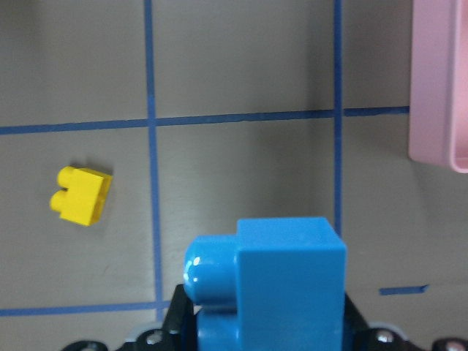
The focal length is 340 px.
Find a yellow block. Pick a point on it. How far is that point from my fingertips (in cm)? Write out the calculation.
Where the fingertips would meet: at (262, 298), depth ≈ 16.0 cm
Yellow block: at (80, 202), depth ≈ 41.5 cm
Ahead = object depth - fingertip depth = 41.5 - 16.0 = 25.5 cm
Right of the fingertips ≈ -20.2 cm
Down from the fingertips ≈ -2.6 cm
Straight-line distance = √(ahead² + right² + down²) = √(25.5² + (-20.2)² + (-2.6)²) = 32.6 cm
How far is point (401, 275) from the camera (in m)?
0.457
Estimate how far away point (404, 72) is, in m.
0.436
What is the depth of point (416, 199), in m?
0.449
